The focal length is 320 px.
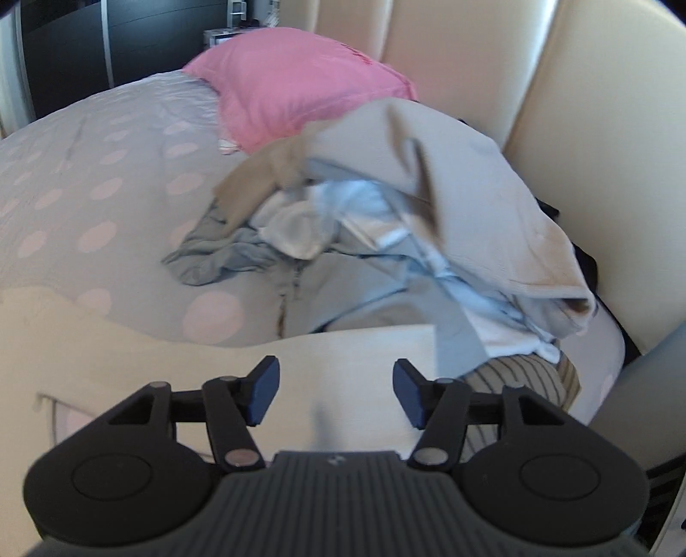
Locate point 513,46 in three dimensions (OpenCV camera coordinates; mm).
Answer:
(335, -486, 422)

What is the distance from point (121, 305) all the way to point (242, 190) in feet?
0.699

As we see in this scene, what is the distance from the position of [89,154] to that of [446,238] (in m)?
0.810

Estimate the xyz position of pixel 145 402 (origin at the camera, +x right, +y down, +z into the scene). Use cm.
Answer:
(-5.8, 3.2, 7.8)

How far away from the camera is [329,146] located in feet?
0.750

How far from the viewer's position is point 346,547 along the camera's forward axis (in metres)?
0.036

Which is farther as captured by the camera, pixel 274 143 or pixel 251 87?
pixel 251 87

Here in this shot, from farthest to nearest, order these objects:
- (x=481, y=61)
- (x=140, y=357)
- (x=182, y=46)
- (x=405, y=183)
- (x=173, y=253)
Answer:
(x=182, y=46)
(x=481, y=61)
(x=173, y=253)
(x=140, y=357)
(x=405, y=183)

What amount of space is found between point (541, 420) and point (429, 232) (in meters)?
0.176

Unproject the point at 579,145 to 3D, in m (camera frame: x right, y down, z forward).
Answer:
(0.431, -0.270, 0.419)

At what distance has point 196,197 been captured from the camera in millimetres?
466

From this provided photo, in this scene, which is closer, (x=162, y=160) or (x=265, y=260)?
(x=265, y=260)

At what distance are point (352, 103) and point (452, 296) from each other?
60.6cm

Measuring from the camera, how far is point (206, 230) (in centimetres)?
41.5

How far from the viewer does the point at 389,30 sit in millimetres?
651

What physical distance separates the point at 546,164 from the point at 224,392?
0.657m

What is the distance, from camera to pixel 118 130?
614mm

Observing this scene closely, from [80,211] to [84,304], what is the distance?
23.3 centimetres

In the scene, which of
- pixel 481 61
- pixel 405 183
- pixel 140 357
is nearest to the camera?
pixel 405 183

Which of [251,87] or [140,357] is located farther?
[251,87]

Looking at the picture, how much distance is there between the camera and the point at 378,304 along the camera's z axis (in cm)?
23.5

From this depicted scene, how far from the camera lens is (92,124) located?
64.4cm

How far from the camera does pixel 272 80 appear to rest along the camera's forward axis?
23.25 inches
